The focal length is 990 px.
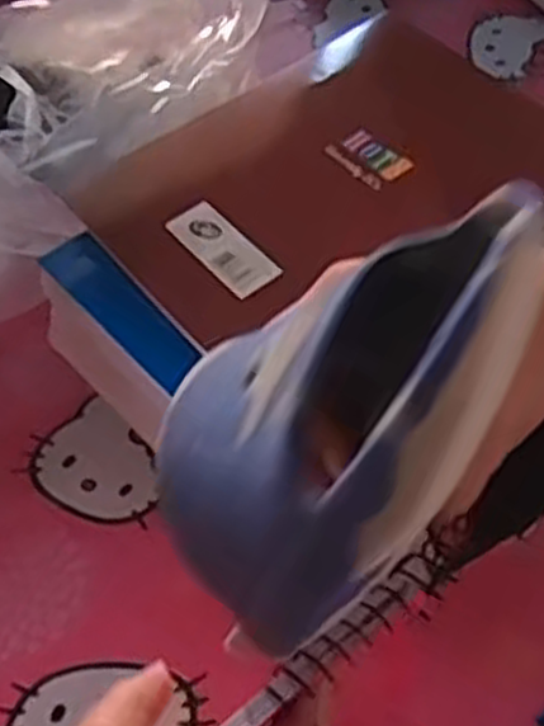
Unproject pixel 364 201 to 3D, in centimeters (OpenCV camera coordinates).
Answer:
(5.1, -8.9, 54.1)

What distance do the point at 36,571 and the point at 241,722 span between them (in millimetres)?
290

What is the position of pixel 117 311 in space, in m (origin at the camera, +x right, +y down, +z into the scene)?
(-0.080, -0.028, 0.529)

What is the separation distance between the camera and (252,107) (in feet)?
1.978

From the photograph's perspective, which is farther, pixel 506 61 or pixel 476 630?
pixel 506 61

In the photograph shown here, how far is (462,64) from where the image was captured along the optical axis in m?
0.592

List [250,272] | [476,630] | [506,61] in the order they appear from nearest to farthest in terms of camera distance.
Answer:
[476,630], [250,272], [506,61]

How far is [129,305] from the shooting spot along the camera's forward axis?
1.728 ft

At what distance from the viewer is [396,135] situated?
0.559 meters

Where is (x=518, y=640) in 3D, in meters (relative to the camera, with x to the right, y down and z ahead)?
(0.113, 0.127, 0.458)

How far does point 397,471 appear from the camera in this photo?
177 millimetres

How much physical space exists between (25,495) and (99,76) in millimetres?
304

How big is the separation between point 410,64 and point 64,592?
1.149 feet

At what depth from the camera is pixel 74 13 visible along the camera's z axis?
2.322 ft

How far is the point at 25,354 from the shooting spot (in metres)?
0.604

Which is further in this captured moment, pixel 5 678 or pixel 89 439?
pixel 89 439

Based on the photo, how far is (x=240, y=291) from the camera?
508 millimetres

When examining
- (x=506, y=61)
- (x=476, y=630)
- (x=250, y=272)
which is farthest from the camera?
(x=506, y=61)

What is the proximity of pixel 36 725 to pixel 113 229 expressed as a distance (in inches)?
10.10

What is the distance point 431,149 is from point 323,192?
0.066 meters

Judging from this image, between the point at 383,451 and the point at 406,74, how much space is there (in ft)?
1.446

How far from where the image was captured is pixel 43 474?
55.2cm

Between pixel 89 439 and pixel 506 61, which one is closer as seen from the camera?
pixel 89 439
